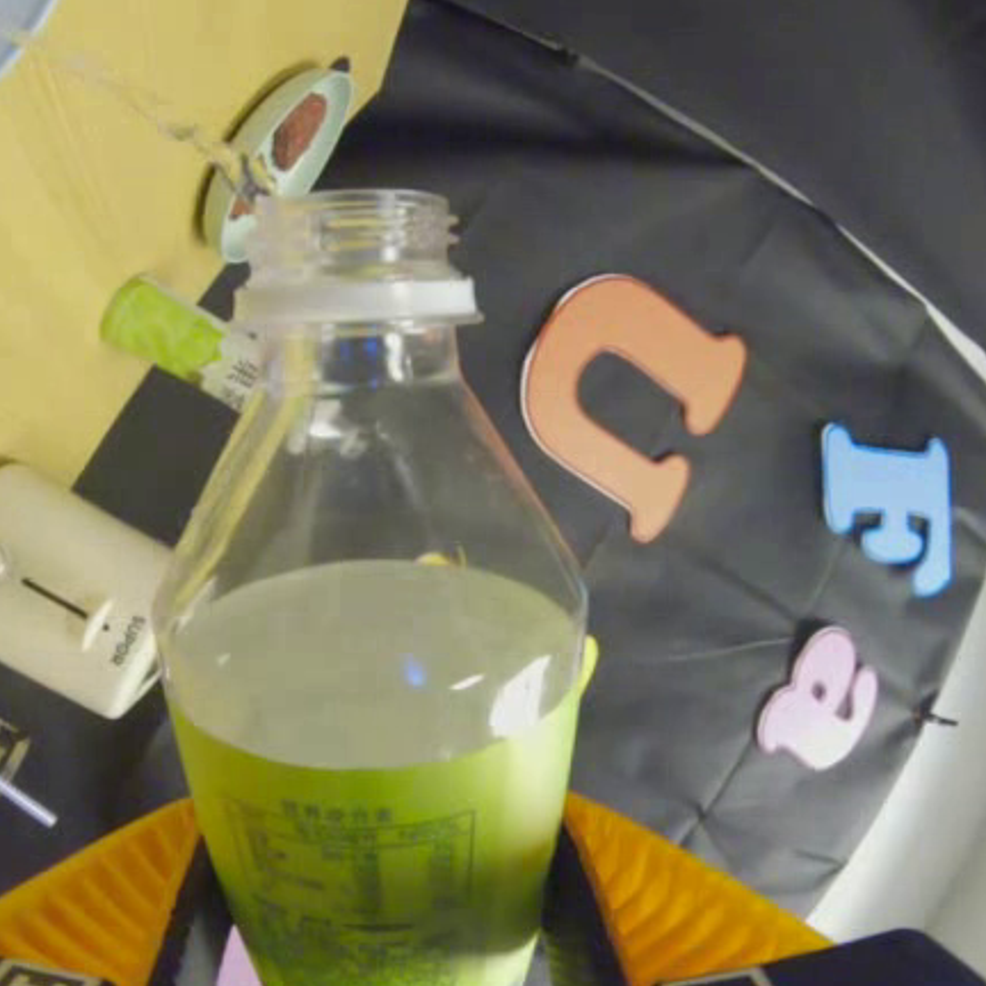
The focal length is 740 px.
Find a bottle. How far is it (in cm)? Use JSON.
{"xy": [370, 617], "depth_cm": 8.6}
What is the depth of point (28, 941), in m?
0.076
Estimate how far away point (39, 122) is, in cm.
31.8
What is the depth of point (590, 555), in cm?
86.0
